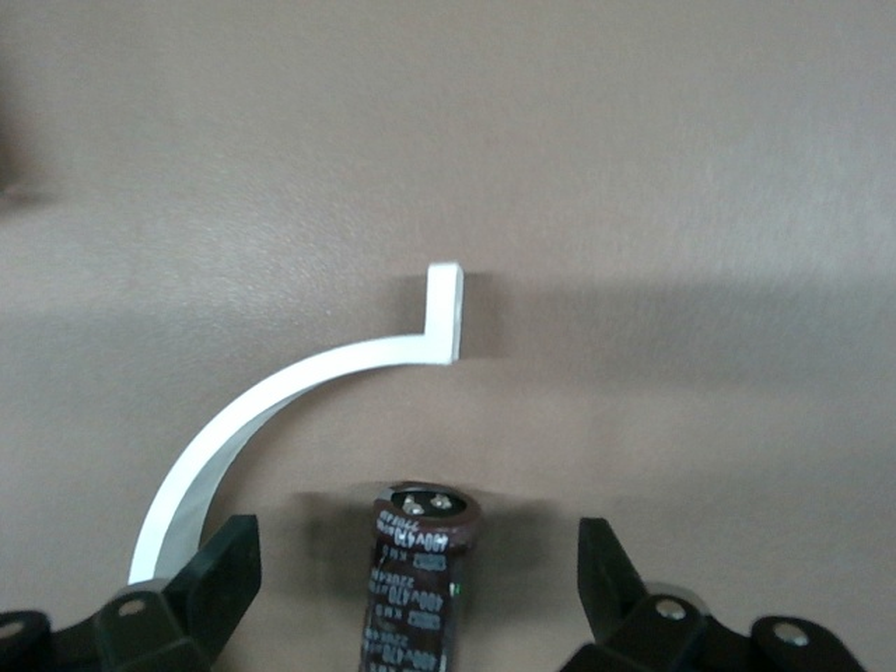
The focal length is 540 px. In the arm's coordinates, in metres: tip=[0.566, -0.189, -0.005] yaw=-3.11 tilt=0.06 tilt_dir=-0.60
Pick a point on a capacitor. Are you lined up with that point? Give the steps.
Capacitor: at (427, 521)
Spot straight below the gripper: (418, 547)
Offset right in the image ~ 0.006 m
Offset up in the image ~ 0.018 m
Image right, in the arm's axes = (cos(yaw), sin(yaw)) = (cos(-3.11), sin(-3.11)) = (-1.000, -0.032)
Image up, in the arm's axes = (-sin(yaw), cos(yaw)) = (0.032, -1.000)
Move = offset right * image right + offset up * image up = 0.006 * (-1.000, -0.032) + 0.018 * (0.032, -1.000) = (-0.005, -0.018) m
New position = tip + move = (0.566, -0.189) + (-0.005, -0.018) = (0.561, -0.207) m
Length of the move = sqrt((-0.005)**2 + (-0.018)**2) = 0.019 m
Lined up (within 0.02 m)? 0.019 < 0.02, so yes
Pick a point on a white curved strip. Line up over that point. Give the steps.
White curved strip: at (172, 524)
Spot straight below the gripper: (418, 547)
Offset right in the image ~ -0.064 m
Offset up in the image ~ 0.016 m
Image right, in the arm's axes = (cos(yaw), sin(yaw)) = (cos(-3.11), sin(-3.11)) = (-1.000, -0.032)
Image up, in the arm's axes = (-sin(yaw), cos(yaw)) = (0.032, -1.000)
Move = offset right * image right + offset up * image up = -0.064 * (-1.000, -0.032) + 0.016 * (0.032, -1.000) = (0.065, -0.014) m
New position = tip + move = (0.566, -0.189) + (0.065, -0.014) = (0.631, -0.203) m
Length of the move = sqrt(0.065**2 + (-0.014)**2) = 0.066 m
Lined up before the move (within 0.02 m)? 0.066 >= 0.02, so no
